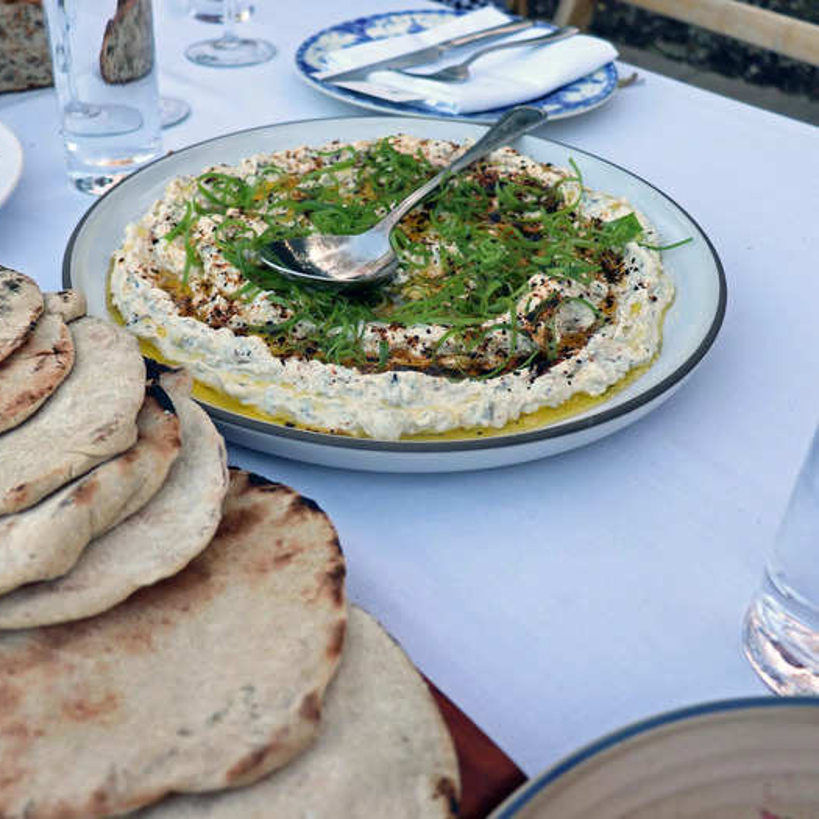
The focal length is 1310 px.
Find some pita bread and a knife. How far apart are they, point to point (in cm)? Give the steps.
Pita bread: at (114, 684), depth: about 46.1 cm
Knife: at (423, 52), depth: about 84.3 cm
Gap in the image plane: about 36.1 cm
Depth gap = 84.3 - 46.1 = 38.2 cm
Distance = sqrt(gap in the image plane^2 + depth gap^2) = sqrt(36.1^2 + 38.2^2) = 52.6 cm
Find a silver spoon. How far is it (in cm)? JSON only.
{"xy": [376, 241], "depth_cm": 66.1}
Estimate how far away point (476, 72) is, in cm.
84.5
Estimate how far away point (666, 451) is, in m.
0.576
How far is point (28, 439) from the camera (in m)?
0.515
